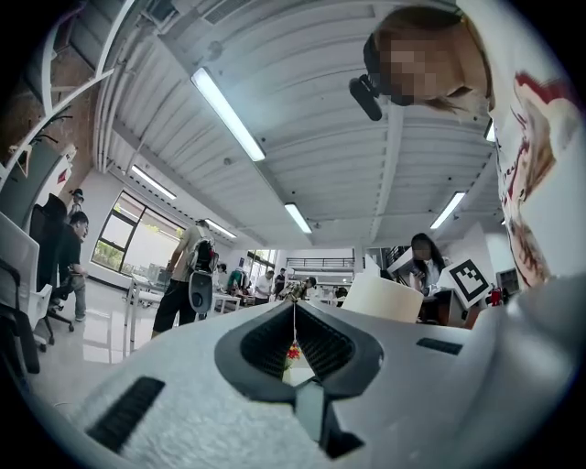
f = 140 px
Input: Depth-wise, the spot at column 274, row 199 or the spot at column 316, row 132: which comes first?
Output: The spot at column 316, row 132, I think.
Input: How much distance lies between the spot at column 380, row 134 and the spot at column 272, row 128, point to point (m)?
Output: I get 1.45 m.
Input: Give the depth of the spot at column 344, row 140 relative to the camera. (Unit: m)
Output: Roughly 1.63 m.
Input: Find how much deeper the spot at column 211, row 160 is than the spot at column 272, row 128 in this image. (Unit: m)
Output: by 0.53 m
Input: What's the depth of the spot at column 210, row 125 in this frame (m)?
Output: 1.52 m, roughly.
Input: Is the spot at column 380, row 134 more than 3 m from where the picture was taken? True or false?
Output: False.
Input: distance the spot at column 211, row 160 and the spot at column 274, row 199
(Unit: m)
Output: The distance is about 1.51 m.
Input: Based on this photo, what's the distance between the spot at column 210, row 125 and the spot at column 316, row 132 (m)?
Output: Estimated: 1.53 m.
